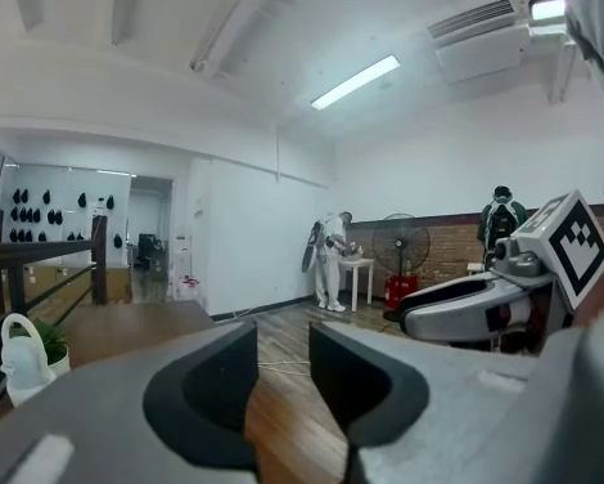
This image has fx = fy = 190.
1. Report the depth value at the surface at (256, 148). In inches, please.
Its depth is about 101.3 in.
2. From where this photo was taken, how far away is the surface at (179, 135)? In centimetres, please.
It's about 184.1 cm away.
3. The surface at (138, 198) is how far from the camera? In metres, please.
Somewhere near 4.855 m.
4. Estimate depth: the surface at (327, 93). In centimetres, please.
I'd say 200.1 cm.
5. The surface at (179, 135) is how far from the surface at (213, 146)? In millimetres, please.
Looks like 452 mm.
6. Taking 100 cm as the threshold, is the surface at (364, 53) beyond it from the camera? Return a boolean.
True
